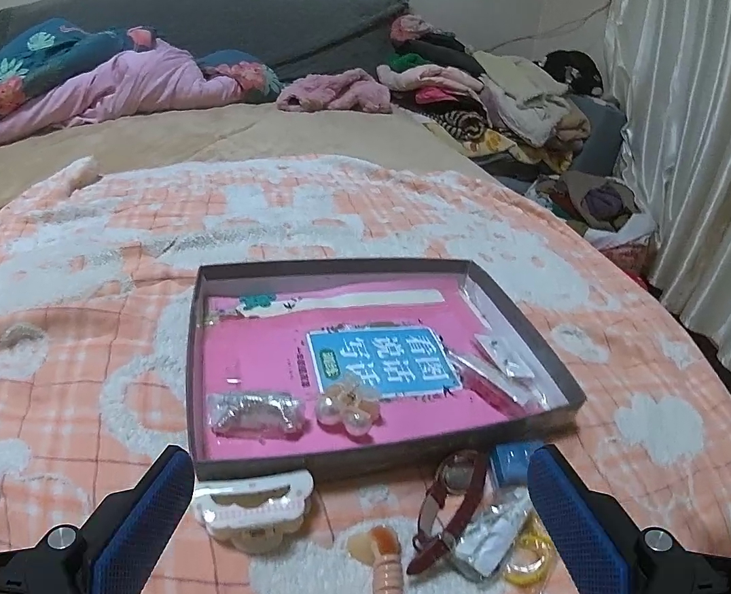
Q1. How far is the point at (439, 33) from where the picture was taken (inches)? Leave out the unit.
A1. 70.0

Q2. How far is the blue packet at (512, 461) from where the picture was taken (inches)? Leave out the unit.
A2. 10.7

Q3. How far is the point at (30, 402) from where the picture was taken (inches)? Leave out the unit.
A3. 10.1

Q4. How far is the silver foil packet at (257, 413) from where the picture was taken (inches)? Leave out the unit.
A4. 10.9

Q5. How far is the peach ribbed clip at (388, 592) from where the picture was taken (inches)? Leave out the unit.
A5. 7.6

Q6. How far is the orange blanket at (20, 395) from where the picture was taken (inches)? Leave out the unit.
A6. 10.1

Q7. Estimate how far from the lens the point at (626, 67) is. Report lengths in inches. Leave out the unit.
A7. 57.8

